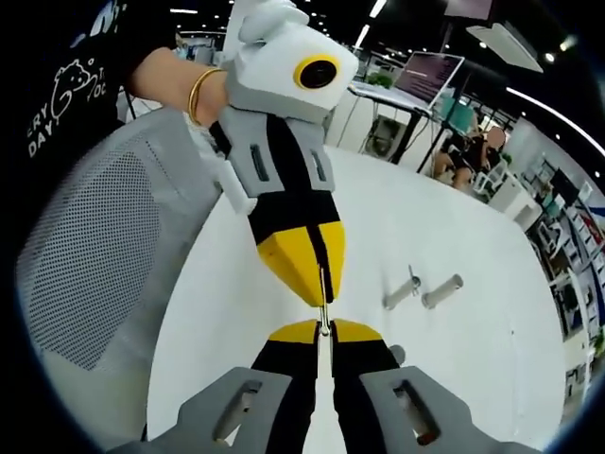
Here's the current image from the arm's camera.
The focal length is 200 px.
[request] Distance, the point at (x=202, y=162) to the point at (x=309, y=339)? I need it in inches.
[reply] 11.6 inches.
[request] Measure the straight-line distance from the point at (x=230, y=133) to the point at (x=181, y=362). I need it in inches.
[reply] 8.0 inches.
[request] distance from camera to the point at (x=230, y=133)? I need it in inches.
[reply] 3.7 inches.
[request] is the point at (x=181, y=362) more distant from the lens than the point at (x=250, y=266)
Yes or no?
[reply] No.
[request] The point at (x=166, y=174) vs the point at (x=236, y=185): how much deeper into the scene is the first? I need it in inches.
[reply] 4.3 inches.
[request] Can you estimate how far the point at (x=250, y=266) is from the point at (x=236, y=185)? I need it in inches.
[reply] 5.9 inches.
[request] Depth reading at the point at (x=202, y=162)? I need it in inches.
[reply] 10.4 inches.
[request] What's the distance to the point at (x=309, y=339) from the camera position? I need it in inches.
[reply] 3.4 inches.
